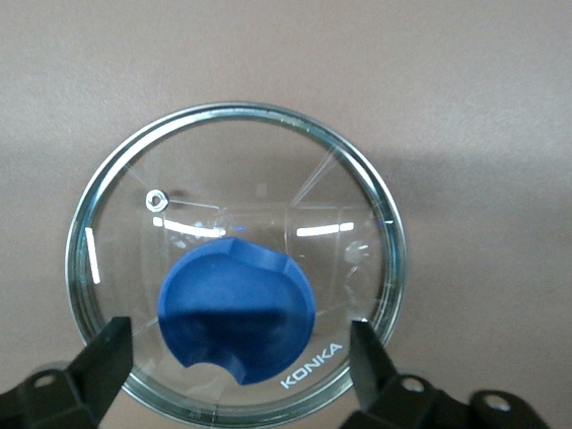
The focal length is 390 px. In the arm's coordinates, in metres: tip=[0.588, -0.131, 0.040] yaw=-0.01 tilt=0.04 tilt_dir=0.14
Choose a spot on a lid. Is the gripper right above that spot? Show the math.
Lid: at (236, 227)
Going straight down, the gripper lands at: (241, 344)
Offset right in the image ~ -0.001 m
Offset up in the image ~ 0.042 m
Image right, in the arm's axes = (cos(yaw), sin(yaw)) = (cos(-0.01), sin(-0.01)) = (1.000, -0.010)
Image up, in the arm's axes = (-sin(yaw), cos(yaw)) = (0.010, 1.000)
Move = offset right * image right + offset up * image up = -0.001 * (1.000, -0.010) + 0.042 * (0.010, 1.000) = (-0.001, 0.042) m
Goal = tip + move = (0.588, -0.131) + (-0.001, 0.042) = (0.587, -0.089) m
Length of the move = sqrt((-0.001)**2 + 0.042**2) = 0.042 m
Lined up (within 0.02 m)? 0.042 >= 0.02, so no
